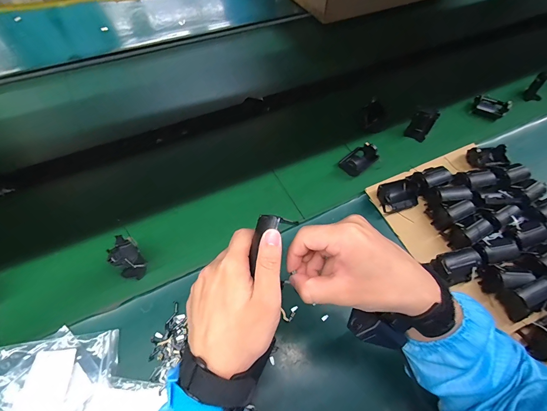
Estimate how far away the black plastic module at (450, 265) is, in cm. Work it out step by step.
Endpoints: (428, 268), (479, 253)
Physical span ≈ 8.8 cm
Apparent span = √((479 − 428)² + (268 − 253)²) = 53 px
Focal length ≈ 290 px
Depth = focal length × physical span / apparent span = 290 × 8.8 / 53 = 48.2 cm
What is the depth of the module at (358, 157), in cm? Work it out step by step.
Endpoints: (344, 171), (376, 146)
Physical span ≈ 8.4 cm
Apparent span = √((376 − 344)² + (171 − 146)²) = 41 px
Depth = focal length × physical span / apparent span = 290 × 8.4 / 41 = 59.4 cm
